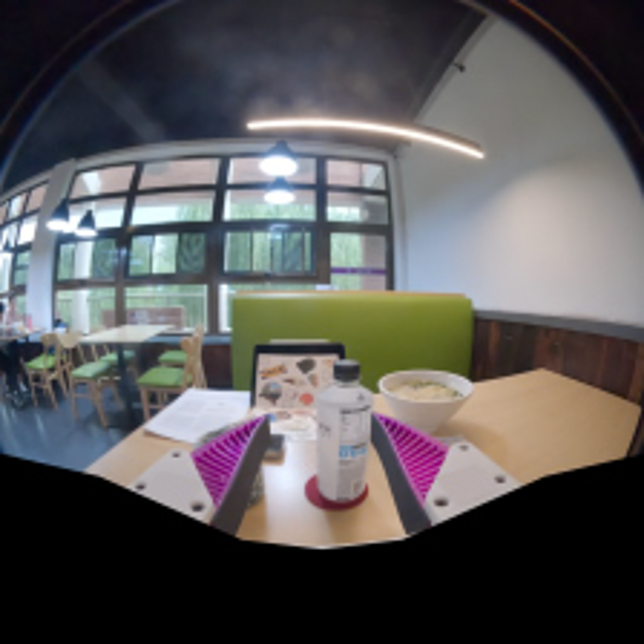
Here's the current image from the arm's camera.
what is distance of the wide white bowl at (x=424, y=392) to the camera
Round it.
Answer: In this image, the depth of the wide white bowl at (x=424, y=392) is roughly 48 cm.
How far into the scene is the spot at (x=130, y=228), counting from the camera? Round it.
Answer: In this image, the depth of the spot at (x=130, y=228) is roughly 235 cm.
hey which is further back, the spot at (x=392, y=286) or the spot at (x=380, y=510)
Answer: Checking the spot at (x=392, y=286) against the spot at (x=380, y=510), the farther from the camera turns out to be the spot at (x=392, y=286).
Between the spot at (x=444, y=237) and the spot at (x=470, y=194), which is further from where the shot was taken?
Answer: From the camera's viewpoint, the farther of the spot at (x=470, y=194) and the spot at (x=444, y=237) is the spot at (x=444, y=237).
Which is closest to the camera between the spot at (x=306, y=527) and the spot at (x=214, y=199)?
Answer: In the depth comparison of the spot at (x=306, y=527) and the spot at (x=214, y=199), the closer one is the spot at (x=306, y=527).
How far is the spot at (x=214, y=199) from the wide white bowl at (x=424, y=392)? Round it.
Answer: The spot at (x=214, y=199) and the wide white bowl at (x=424, y=392) sit about 322 cm from each other.
